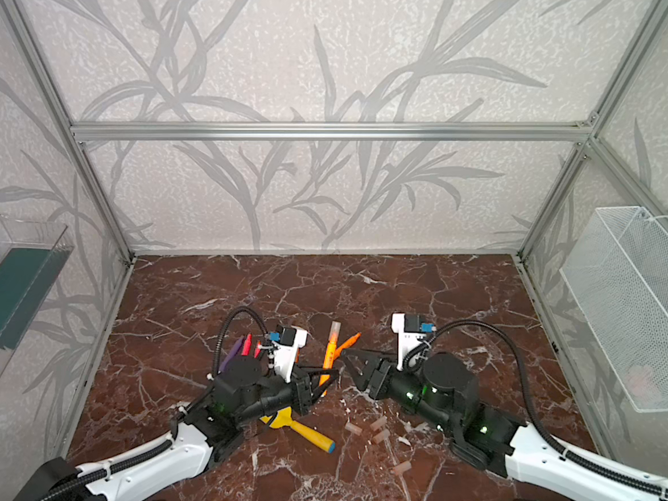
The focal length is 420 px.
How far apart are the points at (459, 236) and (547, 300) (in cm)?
30.2
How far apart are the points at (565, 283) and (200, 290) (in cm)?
89.2
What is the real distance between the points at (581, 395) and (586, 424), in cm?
9.4
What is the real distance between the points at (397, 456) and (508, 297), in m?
0.559
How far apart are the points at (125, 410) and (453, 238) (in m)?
1.000
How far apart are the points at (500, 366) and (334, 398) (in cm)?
41.0
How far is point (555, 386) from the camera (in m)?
0.971
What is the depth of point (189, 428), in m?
0.605
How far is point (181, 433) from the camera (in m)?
0.583
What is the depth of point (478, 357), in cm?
102.0
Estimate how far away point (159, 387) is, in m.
0.965
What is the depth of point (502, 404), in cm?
94.0
